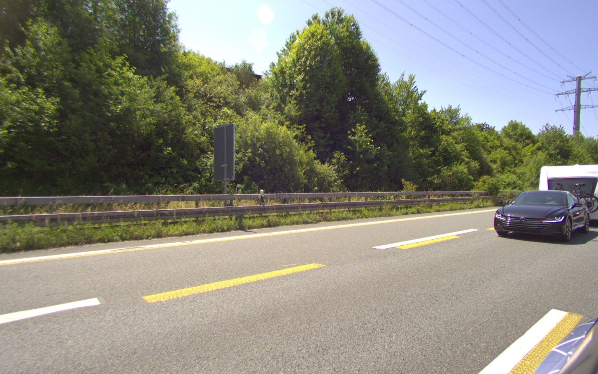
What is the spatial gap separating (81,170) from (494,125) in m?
56.6

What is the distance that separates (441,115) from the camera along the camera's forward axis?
35550 millimetres

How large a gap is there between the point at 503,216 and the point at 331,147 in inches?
637

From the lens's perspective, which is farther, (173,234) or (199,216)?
(199,216)

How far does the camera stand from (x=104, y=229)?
8.86 m

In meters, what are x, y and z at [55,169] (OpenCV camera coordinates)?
(-9.30, -0.65, 12.57)

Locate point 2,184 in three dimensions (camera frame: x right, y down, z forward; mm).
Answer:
(-10192, -82, 11301)

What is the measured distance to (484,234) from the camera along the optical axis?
34.8ft

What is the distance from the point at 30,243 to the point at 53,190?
4998 mm

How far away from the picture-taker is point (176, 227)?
10043 millimetres

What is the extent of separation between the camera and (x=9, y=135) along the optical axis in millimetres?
11494

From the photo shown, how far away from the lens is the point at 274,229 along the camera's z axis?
1149cm

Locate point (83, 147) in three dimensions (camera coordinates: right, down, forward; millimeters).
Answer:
(-8083, -1436, 12388)

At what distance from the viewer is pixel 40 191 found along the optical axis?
11750 mm

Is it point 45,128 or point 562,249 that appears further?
point 45,128

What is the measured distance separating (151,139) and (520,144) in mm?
52511

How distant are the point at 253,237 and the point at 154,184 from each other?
22.8ft

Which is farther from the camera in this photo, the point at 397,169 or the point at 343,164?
the point at 397,169

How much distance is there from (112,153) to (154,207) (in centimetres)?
320

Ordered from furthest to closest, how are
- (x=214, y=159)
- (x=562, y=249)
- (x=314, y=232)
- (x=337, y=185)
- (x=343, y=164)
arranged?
(x=343, y=164), (x=337, y=185), (x=214, y=159), (x=314, y=232), (x=562, y=249)

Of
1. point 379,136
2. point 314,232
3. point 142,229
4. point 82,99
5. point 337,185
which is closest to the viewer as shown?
point 142,229

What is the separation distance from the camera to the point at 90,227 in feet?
28.6

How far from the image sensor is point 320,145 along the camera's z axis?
27724 mm
